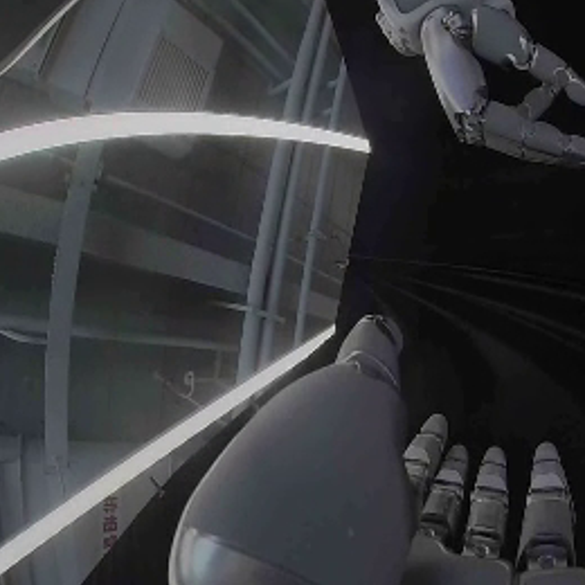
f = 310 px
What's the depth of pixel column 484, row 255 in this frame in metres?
It's about 1.05m away.

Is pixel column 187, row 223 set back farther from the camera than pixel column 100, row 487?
Yep.

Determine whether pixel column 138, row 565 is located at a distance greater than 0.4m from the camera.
Yep.

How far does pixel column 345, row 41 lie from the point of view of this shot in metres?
Somewhere near 1.30m.

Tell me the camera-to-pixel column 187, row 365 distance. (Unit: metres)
That's 2.42m.

